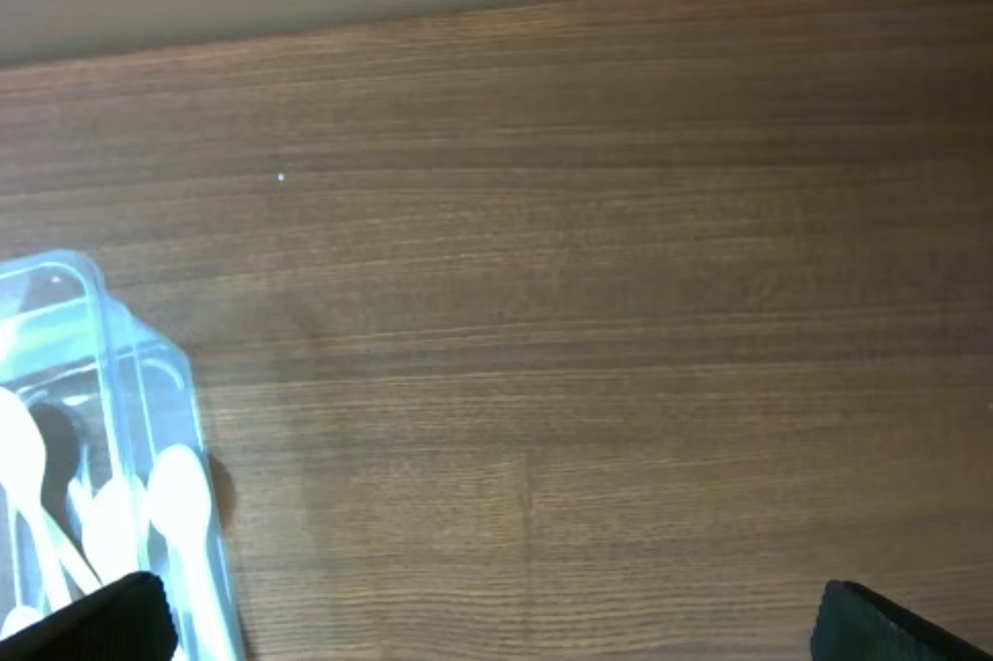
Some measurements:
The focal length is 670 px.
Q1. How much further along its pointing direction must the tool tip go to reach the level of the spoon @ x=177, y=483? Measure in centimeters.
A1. 21.3cm from the fingertips.

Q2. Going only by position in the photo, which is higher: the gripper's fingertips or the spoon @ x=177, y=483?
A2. In the photo, the spoon @ x=177, y=483 appears higher than the gripper's fingertips.

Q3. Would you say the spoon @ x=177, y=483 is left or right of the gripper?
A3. Hmm, left.

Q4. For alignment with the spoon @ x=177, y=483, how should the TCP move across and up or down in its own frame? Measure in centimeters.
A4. Move the gripper 16.4cm to the left and 12.6cm down.

